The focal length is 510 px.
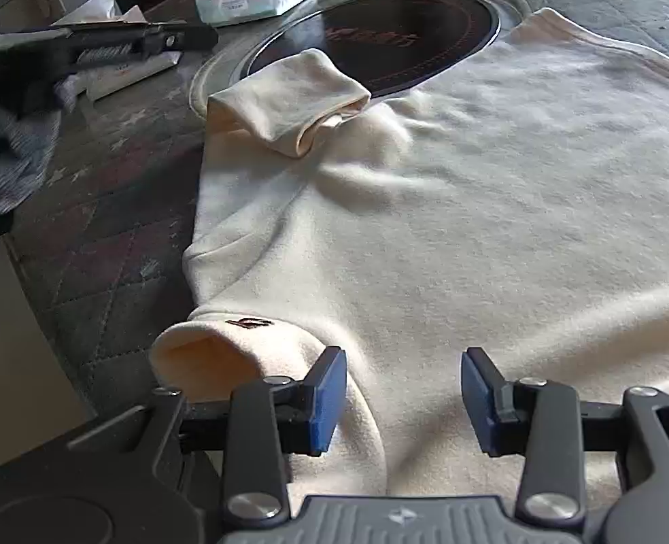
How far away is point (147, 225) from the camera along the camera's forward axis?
1.024 feet

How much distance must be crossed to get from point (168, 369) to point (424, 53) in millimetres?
304

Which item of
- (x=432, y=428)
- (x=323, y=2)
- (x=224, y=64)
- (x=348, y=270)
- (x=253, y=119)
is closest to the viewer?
(x=432, y=428)

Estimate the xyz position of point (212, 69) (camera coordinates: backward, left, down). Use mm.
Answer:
(-466, 127, -199)

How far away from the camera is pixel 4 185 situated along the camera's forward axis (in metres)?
0.270

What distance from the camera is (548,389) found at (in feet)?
0.285

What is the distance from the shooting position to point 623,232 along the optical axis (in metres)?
0.194

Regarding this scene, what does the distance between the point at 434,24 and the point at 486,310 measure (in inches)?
12.29

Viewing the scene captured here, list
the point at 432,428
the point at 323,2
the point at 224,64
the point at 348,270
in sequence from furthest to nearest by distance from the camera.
the point at 323,2 > the point at 224,64 > the point at 348,270 > the point at 432,428

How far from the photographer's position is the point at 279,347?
0.183 meters

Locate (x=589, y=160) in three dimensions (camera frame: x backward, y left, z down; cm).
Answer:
(-22.9, -12.8, -5.6)

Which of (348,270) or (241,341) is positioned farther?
(348,270)

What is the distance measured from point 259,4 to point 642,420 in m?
0.555

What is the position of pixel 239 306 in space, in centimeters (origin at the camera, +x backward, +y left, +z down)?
(-21.9, 4.2, 1.5)

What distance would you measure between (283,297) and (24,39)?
22.3 cm

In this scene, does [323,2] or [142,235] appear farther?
[323,2]

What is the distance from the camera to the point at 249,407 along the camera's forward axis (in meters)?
0.086

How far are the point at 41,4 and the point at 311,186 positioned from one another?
4370mm

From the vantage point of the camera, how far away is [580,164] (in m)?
0.230

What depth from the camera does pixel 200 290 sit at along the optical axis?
0.240m

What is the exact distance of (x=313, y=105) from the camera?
0.300 meters

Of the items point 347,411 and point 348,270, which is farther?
point 348,270

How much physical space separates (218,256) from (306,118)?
10.2 centimetres
